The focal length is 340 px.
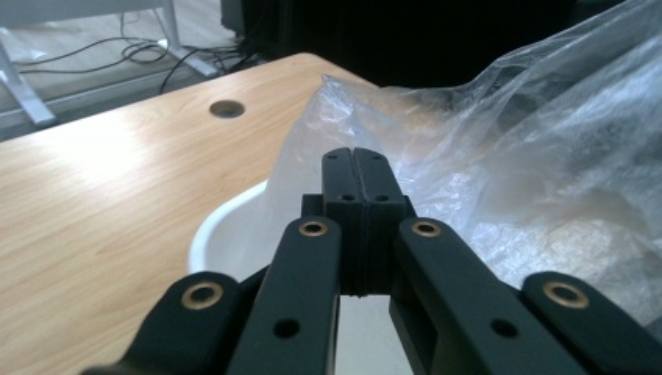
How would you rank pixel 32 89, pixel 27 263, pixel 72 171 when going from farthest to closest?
pixel 32 89 > pixel 72 171 > pixel 27 263

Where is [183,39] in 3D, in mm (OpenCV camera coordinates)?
(-850, -856, 1957)

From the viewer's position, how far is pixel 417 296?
71mm

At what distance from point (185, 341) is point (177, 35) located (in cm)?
208.7

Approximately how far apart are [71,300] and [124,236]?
65 mm

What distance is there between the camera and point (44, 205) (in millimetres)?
319

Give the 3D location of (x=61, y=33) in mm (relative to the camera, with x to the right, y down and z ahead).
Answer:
(-1476, -845, 1850)

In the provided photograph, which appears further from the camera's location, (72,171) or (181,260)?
(72,171)

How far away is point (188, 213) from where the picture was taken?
1.100 ft

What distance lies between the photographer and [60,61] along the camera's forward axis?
5.414ft

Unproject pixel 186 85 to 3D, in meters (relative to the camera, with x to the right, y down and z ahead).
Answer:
(-0.698, -0.497, 1.647)

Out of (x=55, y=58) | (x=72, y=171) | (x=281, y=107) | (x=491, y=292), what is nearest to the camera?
(x=491, y=292)

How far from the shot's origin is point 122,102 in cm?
149.1

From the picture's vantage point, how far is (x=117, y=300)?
263 millimetres

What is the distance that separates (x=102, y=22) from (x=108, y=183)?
223.4 centimetres

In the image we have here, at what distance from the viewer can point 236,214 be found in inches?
5.75

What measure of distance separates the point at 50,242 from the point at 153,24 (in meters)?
2.194

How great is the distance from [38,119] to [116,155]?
4.177 ft

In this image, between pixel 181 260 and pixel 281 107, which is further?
pixel 281 107

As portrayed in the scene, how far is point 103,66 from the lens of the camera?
1671mm

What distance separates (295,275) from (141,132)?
0.430 m

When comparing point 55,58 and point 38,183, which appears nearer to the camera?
point 38,183

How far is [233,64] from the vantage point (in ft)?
5.867
